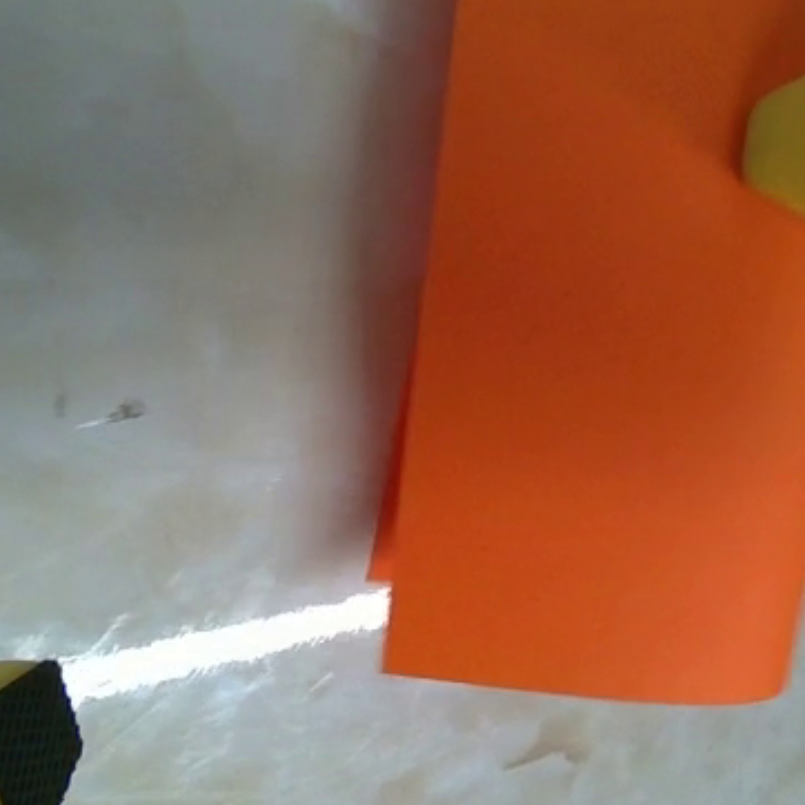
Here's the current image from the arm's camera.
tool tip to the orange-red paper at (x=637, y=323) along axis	72 mm.
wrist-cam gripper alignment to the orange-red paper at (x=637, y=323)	24 mm to the right, 16 mm up.
